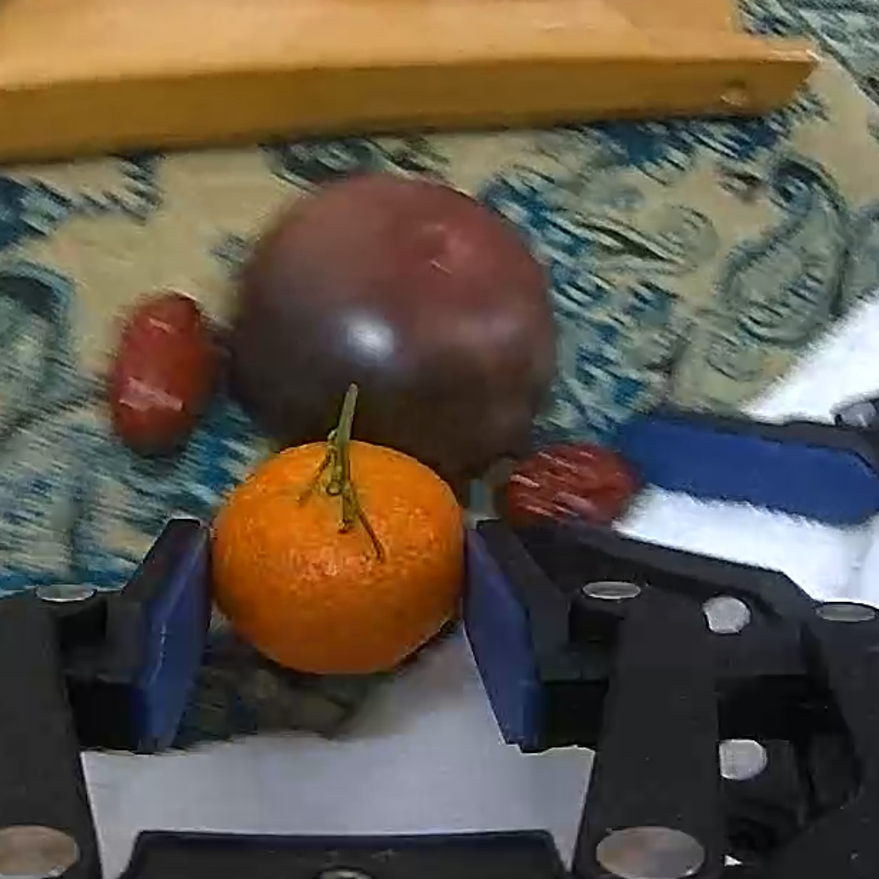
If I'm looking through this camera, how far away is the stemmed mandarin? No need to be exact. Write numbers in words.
one hundred thirty-six millimetres
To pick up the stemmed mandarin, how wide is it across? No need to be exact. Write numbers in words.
thirty-five millimetres
